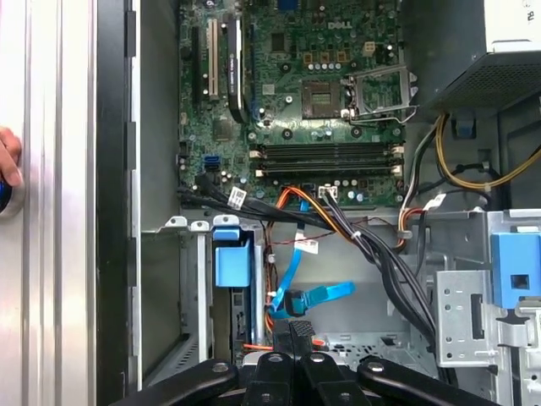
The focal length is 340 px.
Give me the depth of the blue-railed disk at (232, 266). (Unit: centimetres) Number only. 22.4
How far is it from the point at (457, 298) over to the blue-railed disk at (232, 266), in centimetres? Number only. 14.6
In this picture, how far from the camera is the point at (198, 94), in centimetres? Number only. 37.0
